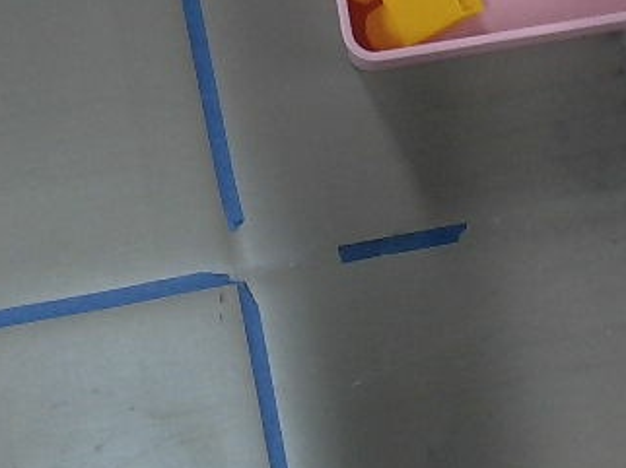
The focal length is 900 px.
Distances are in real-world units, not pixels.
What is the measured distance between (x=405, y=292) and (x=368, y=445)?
91mm

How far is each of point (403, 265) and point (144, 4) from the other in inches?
8.18

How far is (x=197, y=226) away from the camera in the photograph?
512 millimetres

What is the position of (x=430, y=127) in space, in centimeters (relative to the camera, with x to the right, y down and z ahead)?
(6.6, -6.1, 51.2)

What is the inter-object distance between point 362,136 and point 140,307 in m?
0.16

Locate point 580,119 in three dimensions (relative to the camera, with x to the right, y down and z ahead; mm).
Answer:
(151, -65, 513)

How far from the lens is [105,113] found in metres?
0.51

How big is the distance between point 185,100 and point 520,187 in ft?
0.64

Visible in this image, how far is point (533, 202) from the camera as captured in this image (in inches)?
20.25

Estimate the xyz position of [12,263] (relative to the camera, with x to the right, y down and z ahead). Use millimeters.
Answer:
(-172, 17, 512)

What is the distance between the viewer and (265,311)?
515 mm

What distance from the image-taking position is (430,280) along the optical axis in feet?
1.69

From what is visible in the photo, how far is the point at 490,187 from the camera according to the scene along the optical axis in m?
0.51

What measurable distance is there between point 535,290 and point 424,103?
0.12 meters

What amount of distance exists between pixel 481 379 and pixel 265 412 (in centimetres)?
12.5

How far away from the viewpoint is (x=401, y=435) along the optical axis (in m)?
0.52

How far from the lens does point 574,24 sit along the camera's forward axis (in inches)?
16.17

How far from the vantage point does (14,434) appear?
0.52 metres
